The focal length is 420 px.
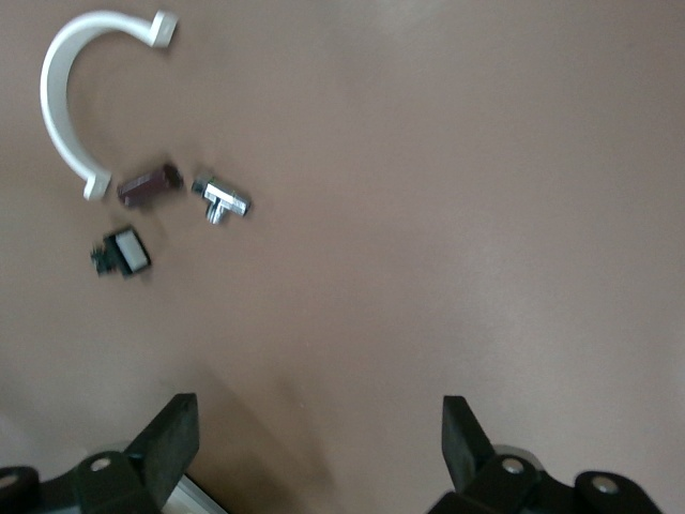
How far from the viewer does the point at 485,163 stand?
38.4cm

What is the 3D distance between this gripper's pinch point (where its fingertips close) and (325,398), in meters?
0.346

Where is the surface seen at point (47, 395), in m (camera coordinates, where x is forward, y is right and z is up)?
(0.558, -0.405, -0.182)

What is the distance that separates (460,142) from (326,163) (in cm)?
12.7

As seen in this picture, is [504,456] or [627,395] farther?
[627,395]

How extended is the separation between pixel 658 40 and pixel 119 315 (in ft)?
1.985

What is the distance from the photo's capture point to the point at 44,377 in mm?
549

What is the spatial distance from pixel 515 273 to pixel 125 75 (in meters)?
0.434

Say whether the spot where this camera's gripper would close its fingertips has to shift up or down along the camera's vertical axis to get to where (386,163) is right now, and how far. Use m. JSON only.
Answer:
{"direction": "up", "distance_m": 0.156}

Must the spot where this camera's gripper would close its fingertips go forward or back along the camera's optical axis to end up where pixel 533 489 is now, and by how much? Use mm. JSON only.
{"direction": "back", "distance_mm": 67}

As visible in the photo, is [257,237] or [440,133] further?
[257,237]

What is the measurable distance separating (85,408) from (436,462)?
0.468 m

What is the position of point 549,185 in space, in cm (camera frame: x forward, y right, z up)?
(38.2, 18.8, 7.0)

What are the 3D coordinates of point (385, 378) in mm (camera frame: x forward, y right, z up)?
(473, 46, -133)

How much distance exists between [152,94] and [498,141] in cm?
33.7

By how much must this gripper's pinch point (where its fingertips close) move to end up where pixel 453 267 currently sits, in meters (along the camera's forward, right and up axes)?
(0.255, 0.119, 0.057)

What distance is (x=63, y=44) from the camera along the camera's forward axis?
1.285 ft

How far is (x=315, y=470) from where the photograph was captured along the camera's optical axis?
1.748 feet

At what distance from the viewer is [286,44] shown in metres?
0.377

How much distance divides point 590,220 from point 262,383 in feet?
1.298

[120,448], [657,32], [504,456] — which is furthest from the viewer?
[120,448]

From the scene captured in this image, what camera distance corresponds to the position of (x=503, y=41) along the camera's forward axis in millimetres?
351

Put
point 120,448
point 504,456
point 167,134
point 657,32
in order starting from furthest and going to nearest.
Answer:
1. point 120,448
2. point 167,134
3. point 657,32
4. point 504,456

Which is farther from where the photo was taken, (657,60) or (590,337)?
(590,337)

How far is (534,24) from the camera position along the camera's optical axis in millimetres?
344

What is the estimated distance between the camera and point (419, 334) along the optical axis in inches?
17.69

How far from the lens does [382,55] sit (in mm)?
368
